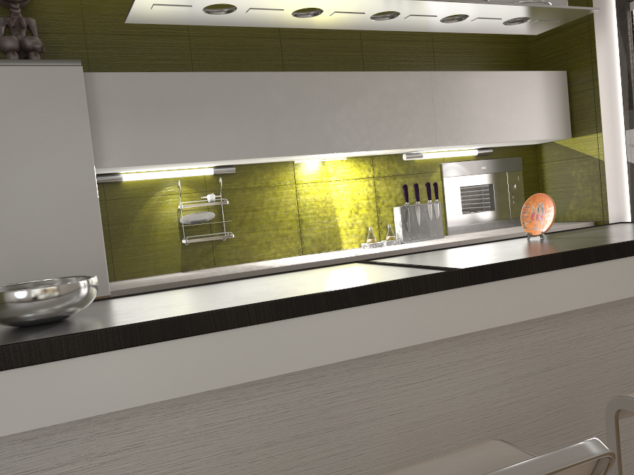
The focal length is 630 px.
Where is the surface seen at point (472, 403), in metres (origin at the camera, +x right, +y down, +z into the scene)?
(0.53, 0.57, 2.14)

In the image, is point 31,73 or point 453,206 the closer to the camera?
point 31,73

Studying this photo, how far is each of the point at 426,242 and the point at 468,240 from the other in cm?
26

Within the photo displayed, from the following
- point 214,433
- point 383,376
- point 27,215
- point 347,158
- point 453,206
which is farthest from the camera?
point 453,206

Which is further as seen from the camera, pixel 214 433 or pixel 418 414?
pixel 418 414

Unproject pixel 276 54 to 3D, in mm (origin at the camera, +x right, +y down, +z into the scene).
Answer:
(-229, -1033, 3555)

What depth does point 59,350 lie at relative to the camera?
1407 millimetres

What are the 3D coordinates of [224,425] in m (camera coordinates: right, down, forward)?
(-0.26, 0.53, 1.78)

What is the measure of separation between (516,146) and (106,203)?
2.70 metres

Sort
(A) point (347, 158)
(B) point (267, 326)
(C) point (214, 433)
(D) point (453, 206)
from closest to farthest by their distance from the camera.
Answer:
(B) point (267, 326) → (C) point (214, 433) → (A) point (347, 158) → (D) point (453, 206)

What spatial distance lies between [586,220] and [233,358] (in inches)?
124

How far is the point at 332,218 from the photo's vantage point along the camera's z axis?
370cm

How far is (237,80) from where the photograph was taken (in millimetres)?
3115

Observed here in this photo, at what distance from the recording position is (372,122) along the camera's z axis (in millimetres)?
3432

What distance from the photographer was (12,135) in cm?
259

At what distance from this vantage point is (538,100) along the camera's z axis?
12.9ft

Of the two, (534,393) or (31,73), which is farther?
(31,73)

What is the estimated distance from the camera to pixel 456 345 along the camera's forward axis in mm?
2109

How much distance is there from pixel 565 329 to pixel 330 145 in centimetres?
156

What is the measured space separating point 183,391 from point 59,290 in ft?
1.34

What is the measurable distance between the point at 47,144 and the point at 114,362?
1511 millimetres

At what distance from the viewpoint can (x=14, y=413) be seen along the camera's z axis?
4.51 feet

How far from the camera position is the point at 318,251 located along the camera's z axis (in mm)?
3669
